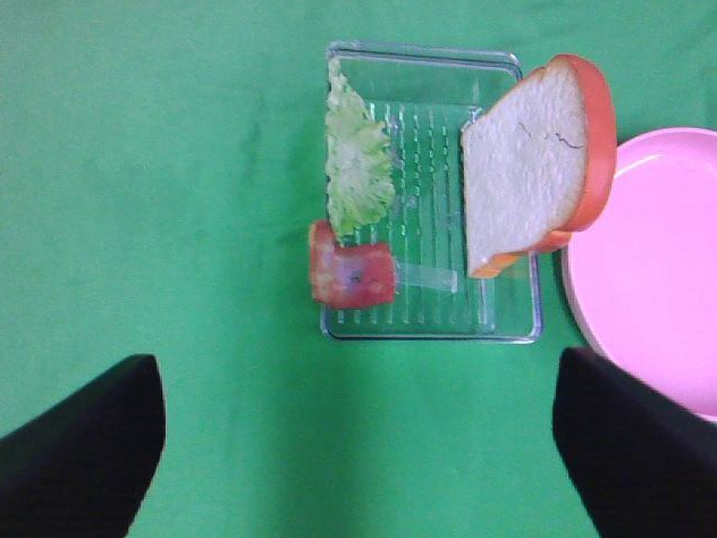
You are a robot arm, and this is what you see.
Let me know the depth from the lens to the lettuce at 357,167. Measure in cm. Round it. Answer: 39
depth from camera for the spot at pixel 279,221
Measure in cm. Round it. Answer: 37
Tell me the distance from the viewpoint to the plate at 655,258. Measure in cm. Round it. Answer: 42
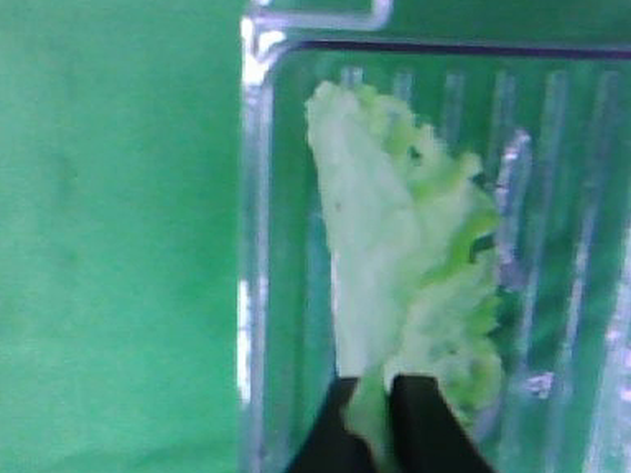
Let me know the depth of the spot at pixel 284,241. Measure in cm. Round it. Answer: 19
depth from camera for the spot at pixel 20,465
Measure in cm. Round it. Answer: 21
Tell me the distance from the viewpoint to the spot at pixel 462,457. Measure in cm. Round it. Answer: 9
